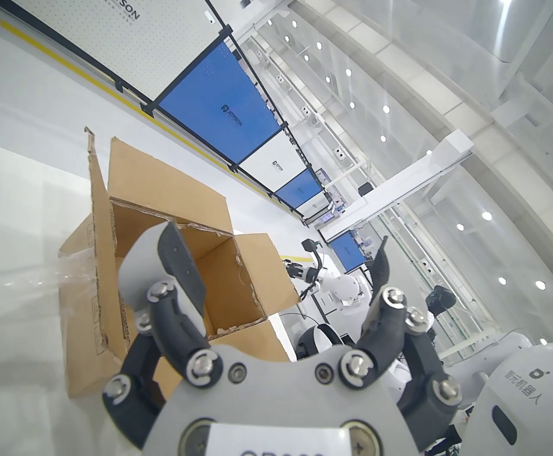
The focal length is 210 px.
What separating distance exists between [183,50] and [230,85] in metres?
0.592

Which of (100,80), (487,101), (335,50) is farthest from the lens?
(335,50)

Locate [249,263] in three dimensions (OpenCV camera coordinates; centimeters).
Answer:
(-8.1, 9.2, 53.9)

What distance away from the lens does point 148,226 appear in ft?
1.244

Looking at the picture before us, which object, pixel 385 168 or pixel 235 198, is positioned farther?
pixel 385 168

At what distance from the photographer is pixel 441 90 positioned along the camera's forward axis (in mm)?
6462

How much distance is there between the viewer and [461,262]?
292.70 inches

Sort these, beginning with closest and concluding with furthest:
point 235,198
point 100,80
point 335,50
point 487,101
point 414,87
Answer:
point 100,80
point 235,198
point 487,101
point 414,87
point 335,50

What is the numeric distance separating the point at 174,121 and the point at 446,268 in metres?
9.502

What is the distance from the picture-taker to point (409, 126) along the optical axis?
7580 millimetres

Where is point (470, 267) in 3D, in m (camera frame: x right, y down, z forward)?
(7.000, 1.482, 7.285)

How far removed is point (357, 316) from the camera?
551 mm

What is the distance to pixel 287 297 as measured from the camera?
55.2 centimetres

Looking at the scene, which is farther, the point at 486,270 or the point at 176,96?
the point at 486,270

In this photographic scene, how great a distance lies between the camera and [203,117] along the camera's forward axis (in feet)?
8.098

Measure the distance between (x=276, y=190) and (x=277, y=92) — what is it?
4.970m

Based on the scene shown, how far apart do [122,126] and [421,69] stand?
30.448 ft

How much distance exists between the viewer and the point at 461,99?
20.488 feet

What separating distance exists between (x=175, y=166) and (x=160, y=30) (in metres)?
1.137

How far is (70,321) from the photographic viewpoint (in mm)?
278

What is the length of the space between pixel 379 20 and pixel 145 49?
920.8 cm

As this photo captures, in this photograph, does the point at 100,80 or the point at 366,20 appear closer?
the point at 100,80

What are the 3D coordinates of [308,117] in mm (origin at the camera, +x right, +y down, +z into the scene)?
(1017, -4225, 7778)
